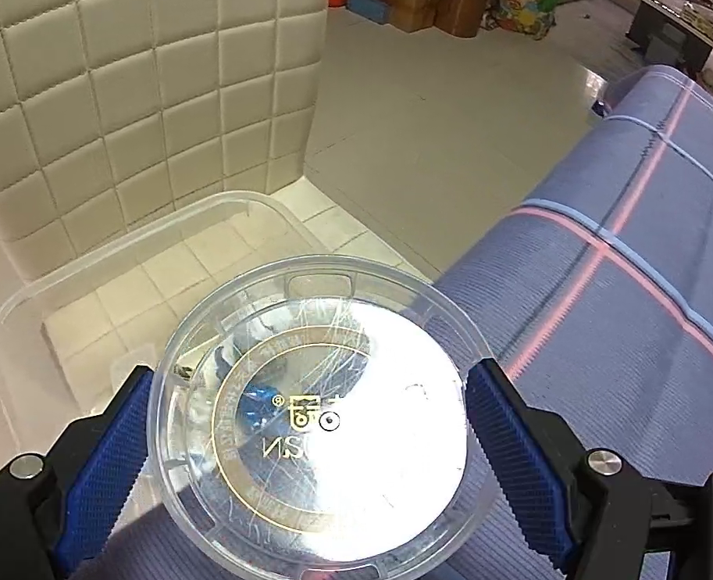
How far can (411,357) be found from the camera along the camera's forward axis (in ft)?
0.425

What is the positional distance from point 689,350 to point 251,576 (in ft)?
0.667

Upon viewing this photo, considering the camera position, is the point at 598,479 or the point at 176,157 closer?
the point at 598,479

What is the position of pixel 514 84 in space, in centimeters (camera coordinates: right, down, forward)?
(68.7, -85.2, 183.0)

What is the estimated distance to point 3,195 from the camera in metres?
0.311

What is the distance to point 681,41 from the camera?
2147 mm

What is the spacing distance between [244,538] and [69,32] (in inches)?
13.97

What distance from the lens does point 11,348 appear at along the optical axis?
11.33 inches

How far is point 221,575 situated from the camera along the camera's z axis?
11.3cm

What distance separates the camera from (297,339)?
0.421 feet

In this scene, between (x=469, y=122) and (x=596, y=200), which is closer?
(x=596, y=200)

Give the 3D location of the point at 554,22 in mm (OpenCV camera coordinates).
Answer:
(1241, -1571, 2406)

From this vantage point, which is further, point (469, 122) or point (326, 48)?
point (326, 48)

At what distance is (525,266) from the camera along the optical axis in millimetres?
198

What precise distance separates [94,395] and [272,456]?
0.399m

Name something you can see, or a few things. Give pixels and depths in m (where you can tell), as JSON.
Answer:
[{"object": "blue plaid tablecloth", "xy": [706, 273], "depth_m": 0.218}, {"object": "bin", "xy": [65, 289], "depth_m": 0.318}, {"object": "round clear plastic lid", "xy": [323, 438]}]

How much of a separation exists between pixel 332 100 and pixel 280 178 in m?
1.053

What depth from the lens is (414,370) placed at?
0.419 ft
